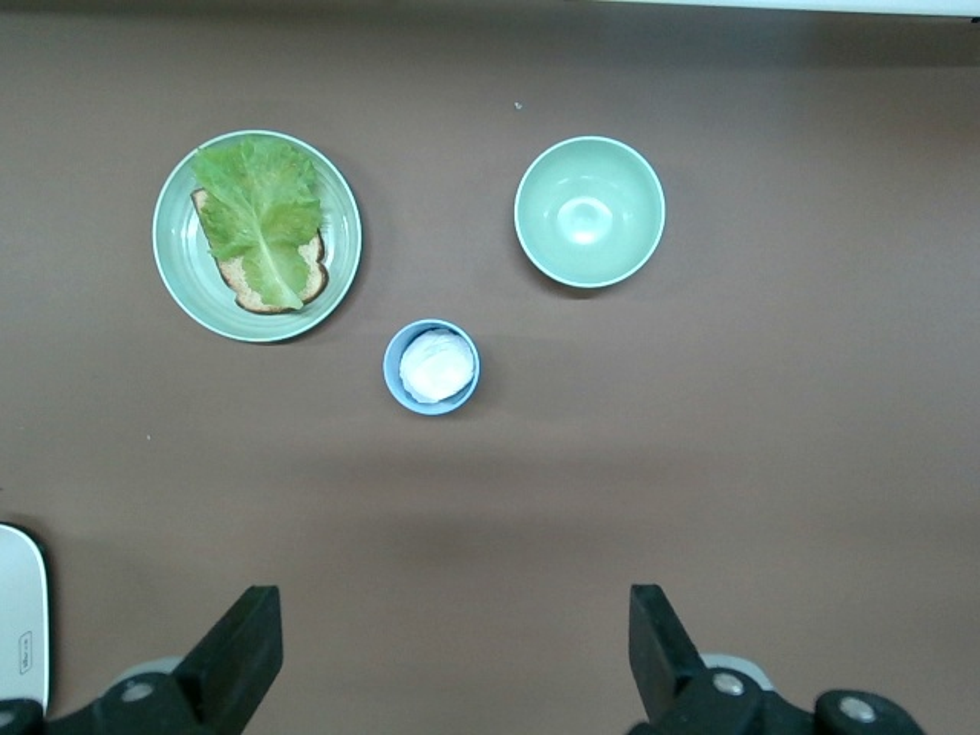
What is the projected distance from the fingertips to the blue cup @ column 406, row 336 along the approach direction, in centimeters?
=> 37.5 centimeters
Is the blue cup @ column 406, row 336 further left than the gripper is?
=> yes
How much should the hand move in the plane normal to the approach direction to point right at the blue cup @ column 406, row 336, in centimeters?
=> 6.9 centimeters left, 6.4 centimeters up
